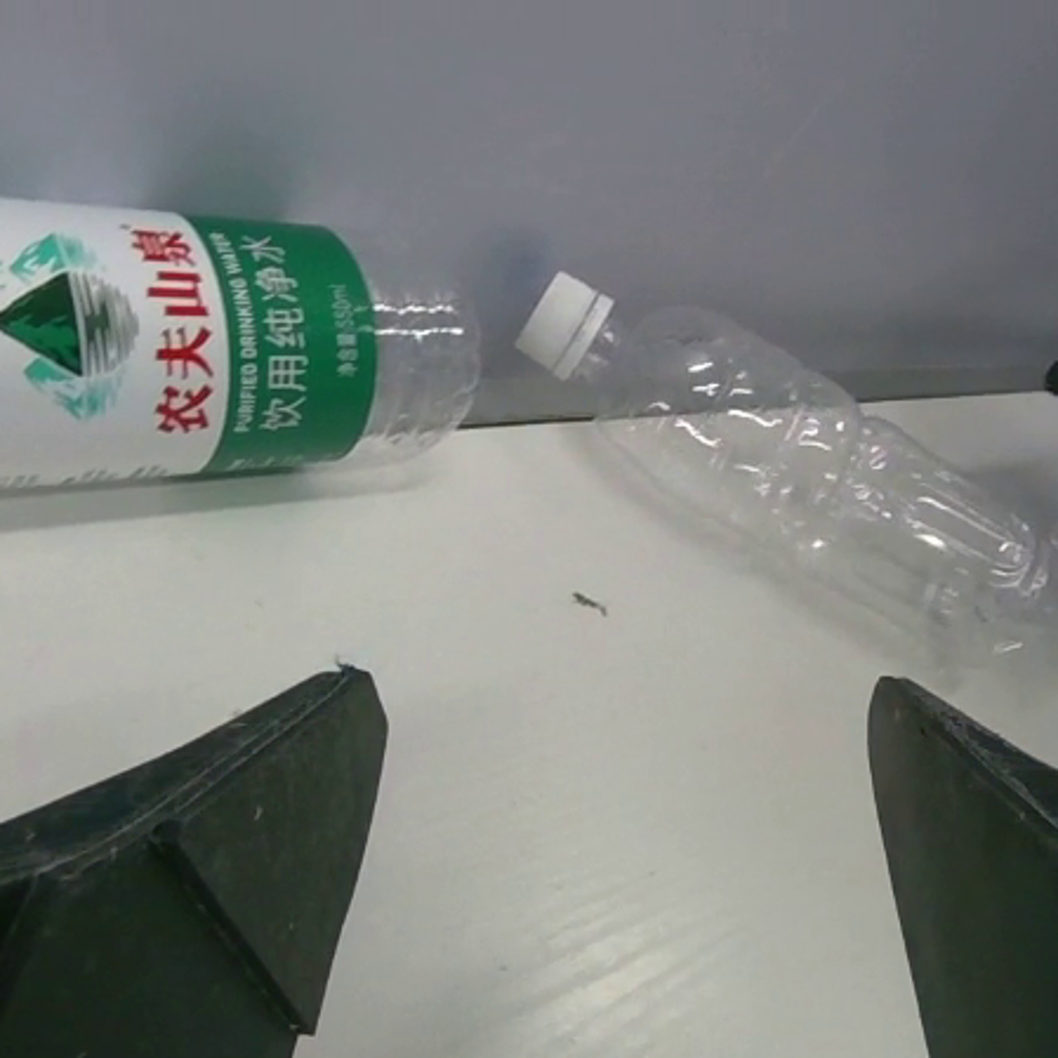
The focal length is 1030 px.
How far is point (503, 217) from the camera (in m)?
0.321
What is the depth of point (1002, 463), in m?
0.548
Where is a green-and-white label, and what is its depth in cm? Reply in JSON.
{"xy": [163, 335], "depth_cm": 21.9}
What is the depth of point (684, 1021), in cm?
25.5
